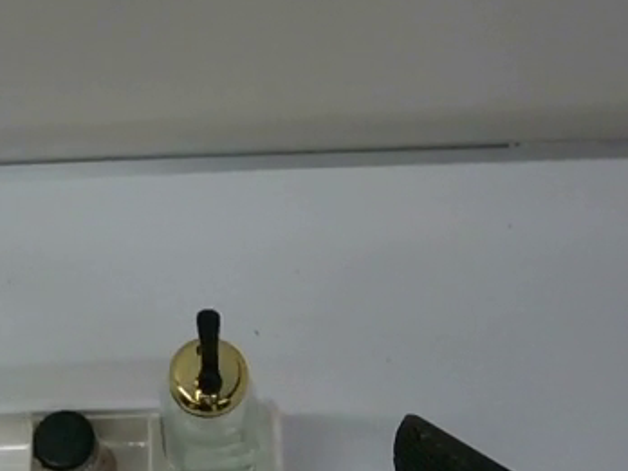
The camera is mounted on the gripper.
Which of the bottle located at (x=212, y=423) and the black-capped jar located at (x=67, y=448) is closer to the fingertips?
bottle

